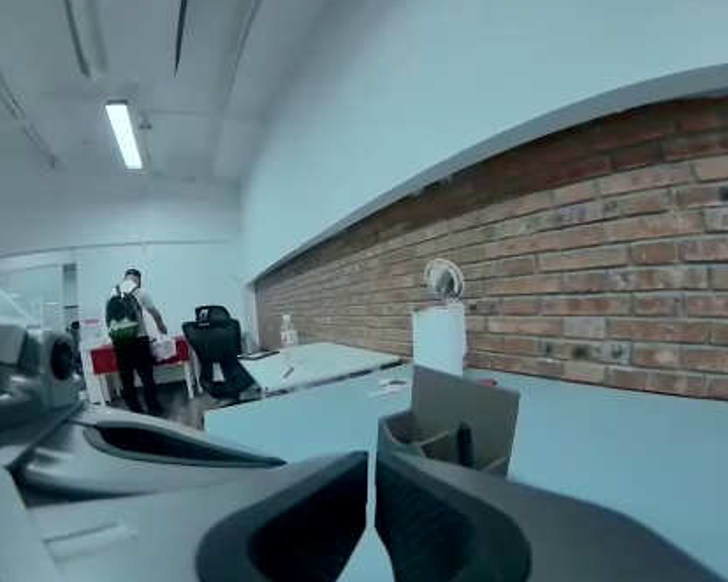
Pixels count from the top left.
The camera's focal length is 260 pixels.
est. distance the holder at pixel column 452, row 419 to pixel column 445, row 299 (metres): 0.549
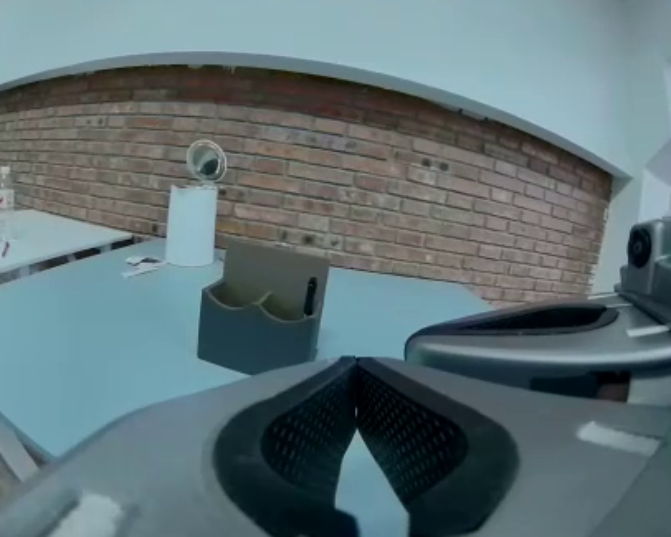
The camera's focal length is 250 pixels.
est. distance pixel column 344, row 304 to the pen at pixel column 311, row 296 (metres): 0.302
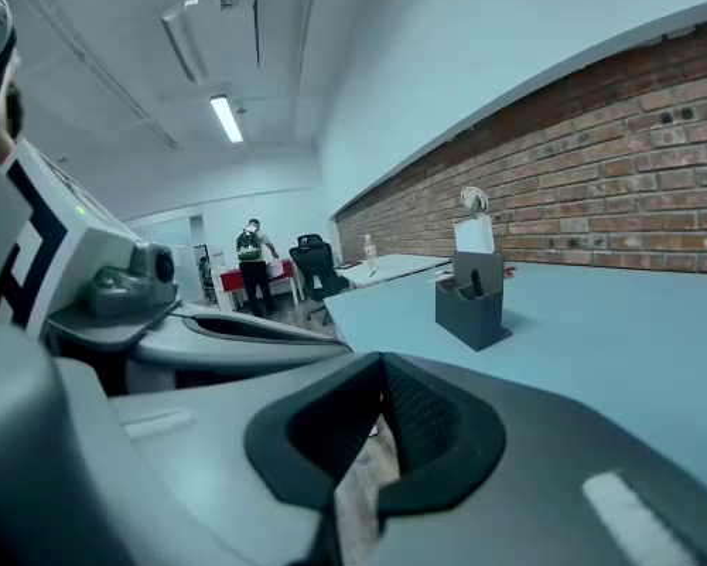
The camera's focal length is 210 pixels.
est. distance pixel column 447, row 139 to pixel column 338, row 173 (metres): 2.000
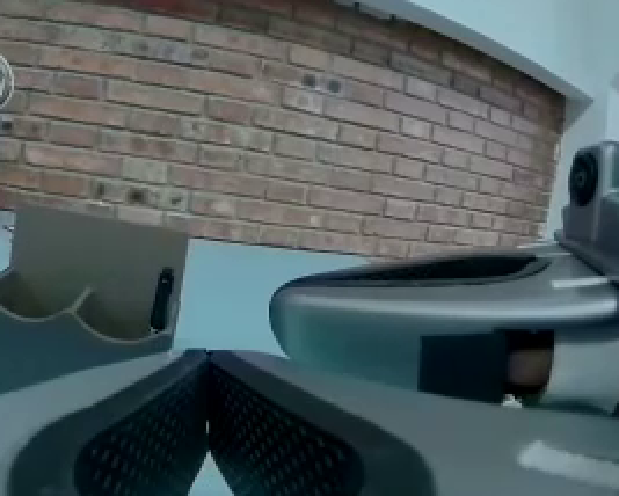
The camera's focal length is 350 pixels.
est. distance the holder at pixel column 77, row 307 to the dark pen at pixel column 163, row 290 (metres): 0.075
